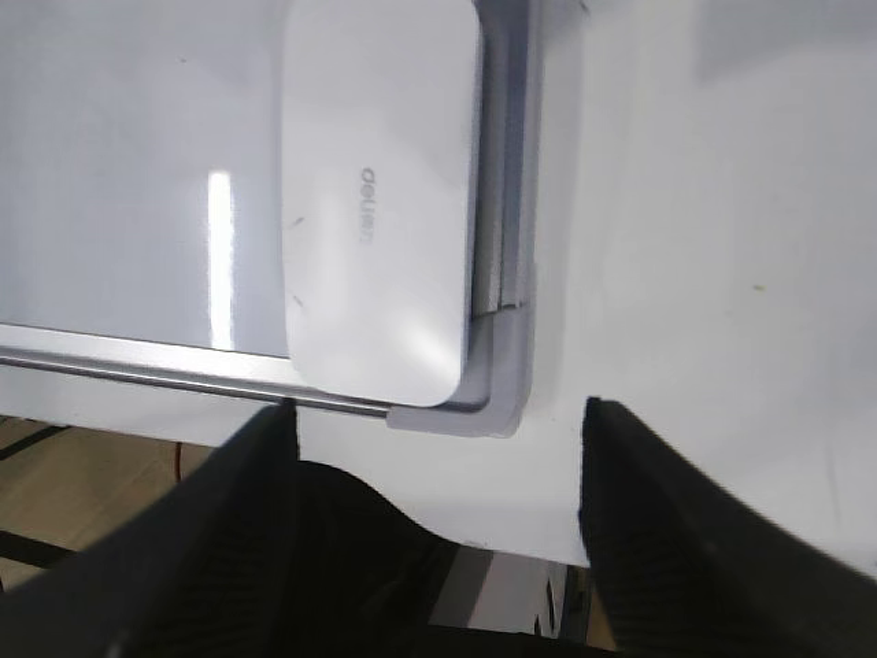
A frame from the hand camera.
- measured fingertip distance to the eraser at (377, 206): 10.4 cm
